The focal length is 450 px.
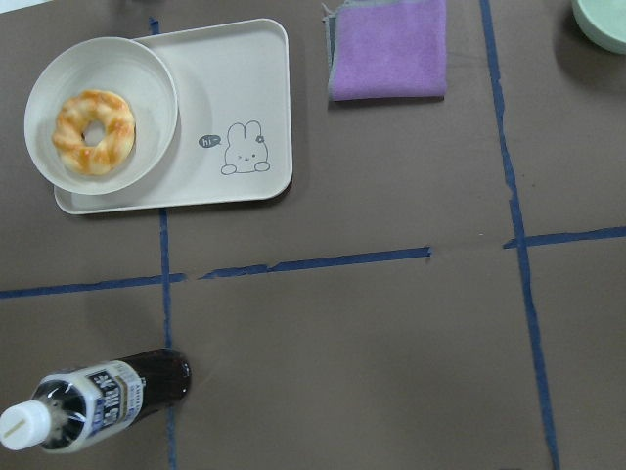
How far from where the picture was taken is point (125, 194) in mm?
556

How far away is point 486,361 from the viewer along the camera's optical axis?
0.452 meters

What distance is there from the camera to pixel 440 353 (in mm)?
462

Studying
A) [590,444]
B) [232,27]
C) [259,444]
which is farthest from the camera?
[232,27]

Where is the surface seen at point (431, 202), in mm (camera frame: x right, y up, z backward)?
(126, 34, -484)

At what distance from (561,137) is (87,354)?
1.923ft

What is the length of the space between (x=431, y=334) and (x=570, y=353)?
0.131m

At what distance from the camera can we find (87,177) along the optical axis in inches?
21.86

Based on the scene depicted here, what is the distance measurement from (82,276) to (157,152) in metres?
0.179

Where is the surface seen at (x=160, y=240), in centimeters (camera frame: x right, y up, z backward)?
(-18.4, -0.8, -54.2)

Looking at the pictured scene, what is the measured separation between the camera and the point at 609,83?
0.464m

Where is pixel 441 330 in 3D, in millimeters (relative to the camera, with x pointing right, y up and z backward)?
(131, -99, -465)

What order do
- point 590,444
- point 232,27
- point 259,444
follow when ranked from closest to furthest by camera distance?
1. point 590,444
2. point 259,444
3. point 232,27

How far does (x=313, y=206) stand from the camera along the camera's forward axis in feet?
1.673

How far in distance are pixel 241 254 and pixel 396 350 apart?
0.202 m

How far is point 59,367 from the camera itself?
547 mm

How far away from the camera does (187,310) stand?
0.523 meters

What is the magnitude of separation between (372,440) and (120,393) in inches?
9.81

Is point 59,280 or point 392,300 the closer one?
point 392,300

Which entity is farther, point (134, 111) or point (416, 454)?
point (134, 111)

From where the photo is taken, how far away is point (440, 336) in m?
0.464

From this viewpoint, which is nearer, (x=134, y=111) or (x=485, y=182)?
(x=485, y=182)

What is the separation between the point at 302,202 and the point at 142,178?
8.05 inches
